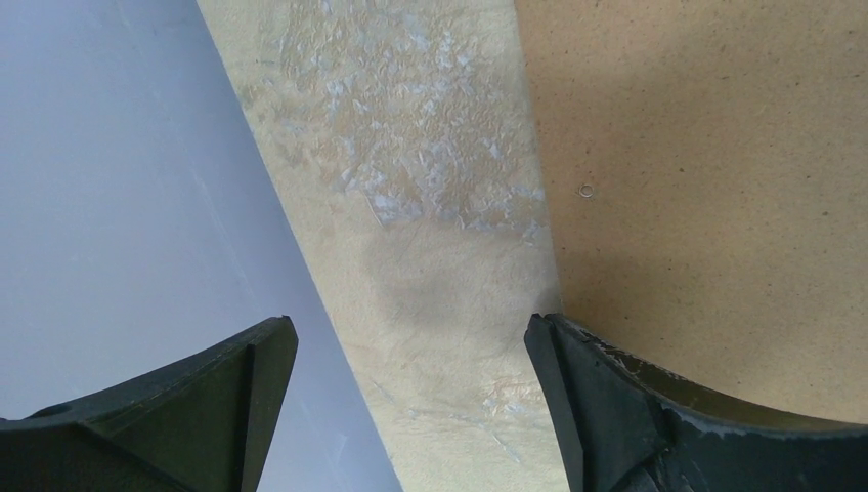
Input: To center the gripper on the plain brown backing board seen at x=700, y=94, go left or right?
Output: For the plain brown backing board seen at x=700, y=94, it's right.
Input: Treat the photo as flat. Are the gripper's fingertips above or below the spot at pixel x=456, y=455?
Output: The gripper's fingertips appear above the spot at pixel x=456, y=455 in the photo.
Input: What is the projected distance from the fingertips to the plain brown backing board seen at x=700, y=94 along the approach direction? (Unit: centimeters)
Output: Still 1.5cm.
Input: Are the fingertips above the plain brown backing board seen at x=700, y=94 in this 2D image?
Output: No.
